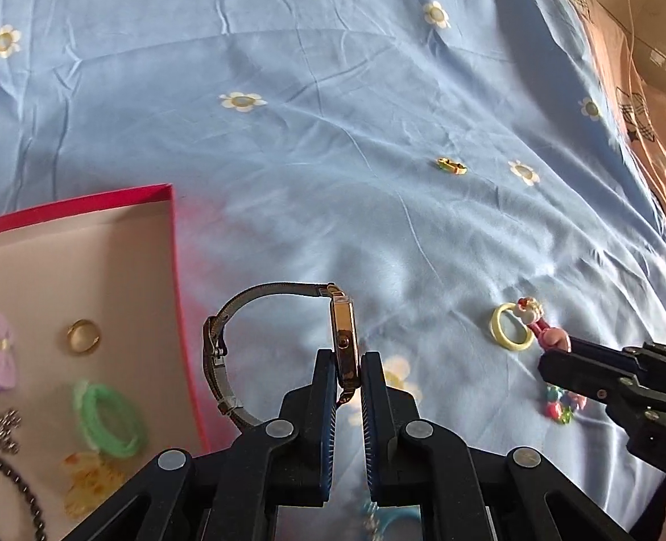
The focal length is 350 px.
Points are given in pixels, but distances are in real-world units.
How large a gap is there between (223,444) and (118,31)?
439 millimetres

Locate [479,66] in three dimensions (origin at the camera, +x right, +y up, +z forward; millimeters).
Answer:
(226, 321, 448)

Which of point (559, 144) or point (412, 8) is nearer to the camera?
point (412, 8)

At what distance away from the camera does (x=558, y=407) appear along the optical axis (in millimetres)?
194

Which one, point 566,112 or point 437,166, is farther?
point 566,112

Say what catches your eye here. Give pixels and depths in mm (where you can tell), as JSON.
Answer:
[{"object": "purple bow", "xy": [2, 350]}, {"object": "dark bead bracelet", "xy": [4, 508]}, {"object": "red jewelry box", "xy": [167, 263]}, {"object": "gold wristwatch", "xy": [341, 337], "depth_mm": 116}, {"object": "green hair tie", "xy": [107, 417]}, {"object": "gold ring", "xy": [82, 335]}]

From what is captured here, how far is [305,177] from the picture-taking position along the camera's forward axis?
0.878 ft

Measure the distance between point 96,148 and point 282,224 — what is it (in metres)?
0.20

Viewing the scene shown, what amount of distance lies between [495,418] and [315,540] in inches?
5.07

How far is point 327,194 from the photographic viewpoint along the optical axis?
26.5cm

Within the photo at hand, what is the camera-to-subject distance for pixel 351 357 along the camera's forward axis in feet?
0.38

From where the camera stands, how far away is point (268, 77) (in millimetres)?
353

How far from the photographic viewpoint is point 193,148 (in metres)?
0.28

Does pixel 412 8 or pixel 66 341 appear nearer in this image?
pixel 66 341

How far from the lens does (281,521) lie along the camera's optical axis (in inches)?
5.40

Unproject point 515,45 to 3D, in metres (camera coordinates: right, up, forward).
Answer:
(0.324, 0.408, 0.474)

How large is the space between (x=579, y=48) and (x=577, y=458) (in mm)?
693

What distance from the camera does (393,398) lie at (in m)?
0.09
